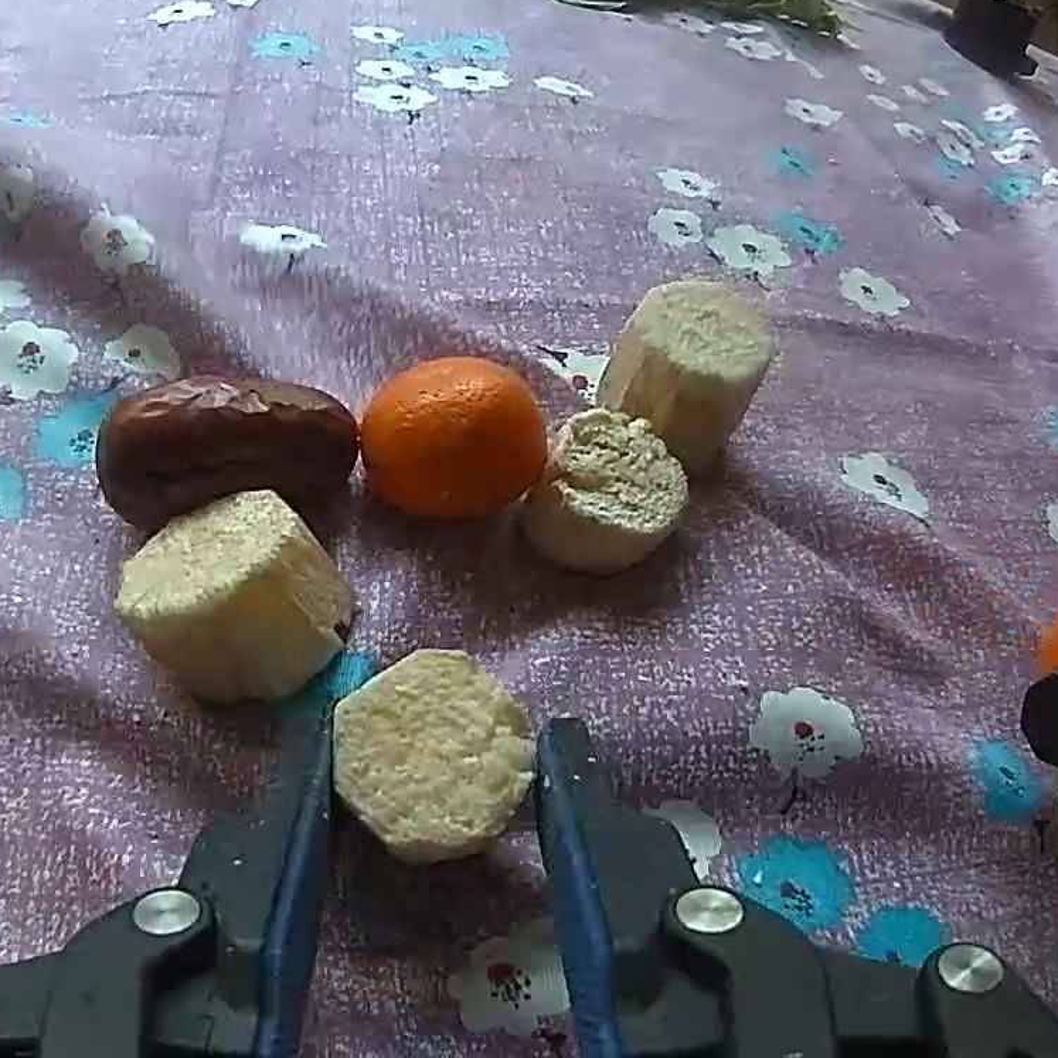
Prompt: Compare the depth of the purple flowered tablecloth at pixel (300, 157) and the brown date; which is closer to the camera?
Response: the brown date

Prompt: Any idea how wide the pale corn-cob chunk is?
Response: 29 mm

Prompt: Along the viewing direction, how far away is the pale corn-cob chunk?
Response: 116 mm

